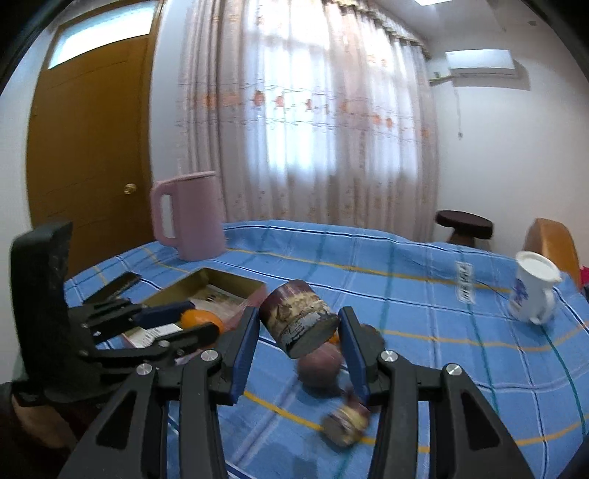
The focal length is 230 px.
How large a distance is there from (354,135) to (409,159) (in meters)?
0.792

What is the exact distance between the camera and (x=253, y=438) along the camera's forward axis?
14.7 cm

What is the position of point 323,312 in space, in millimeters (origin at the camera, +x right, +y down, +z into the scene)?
(12, 28, 103)

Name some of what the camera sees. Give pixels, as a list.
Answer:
- white mug (532, 291)

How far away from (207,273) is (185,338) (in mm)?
264

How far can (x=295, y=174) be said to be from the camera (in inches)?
52.79

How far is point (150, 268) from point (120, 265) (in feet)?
0.315

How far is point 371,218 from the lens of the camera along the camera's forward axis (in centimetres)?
171.7

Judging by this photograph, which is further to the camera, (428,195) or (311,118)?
(428,195)

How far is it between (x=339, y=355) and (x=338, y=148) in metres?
1.455

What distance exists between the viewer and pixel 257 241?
0.574 m

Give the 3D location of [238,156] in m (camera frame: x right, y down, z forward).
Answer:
(-0.303, -0.502, 1.071)

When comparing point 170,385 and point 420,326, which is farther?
point 420,326

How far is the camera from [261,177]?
1176 millimetres

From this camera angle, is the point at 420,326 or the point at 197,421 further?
the point at 420,326

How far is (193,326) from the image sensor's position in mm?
147

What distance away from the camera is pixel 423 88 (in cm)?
161.7

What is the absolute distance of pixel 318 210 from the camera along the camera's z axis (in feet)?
4.809
